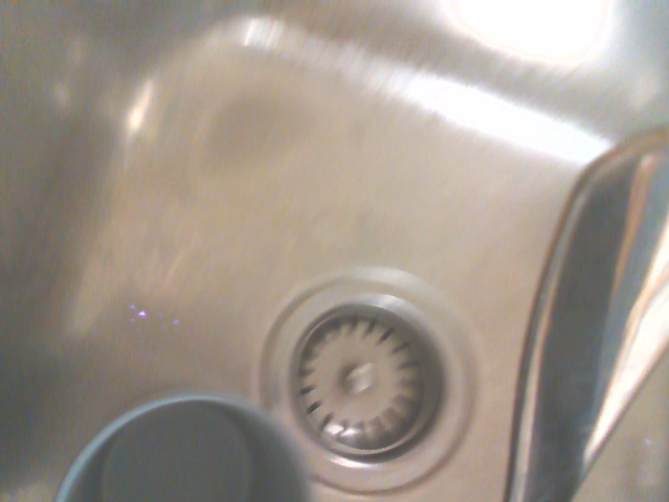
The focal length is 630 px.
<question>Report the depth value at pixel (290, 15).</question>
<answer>0.370 m</answer>
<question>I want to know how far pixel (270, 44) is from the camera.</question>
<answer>0.372 m</answer>
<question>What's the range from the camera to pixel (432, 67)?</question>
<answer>0.381 m</answer>
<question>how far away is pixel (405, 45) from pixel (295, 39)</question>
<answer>0.065 m</answer>
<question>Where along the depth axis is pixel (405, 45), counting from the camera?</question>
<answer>0.378 m</answer>
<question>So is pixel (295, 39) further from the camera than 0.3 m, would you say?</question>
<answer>yes</answer>
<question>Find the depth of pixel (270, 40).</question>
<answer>0.372 m</answer>
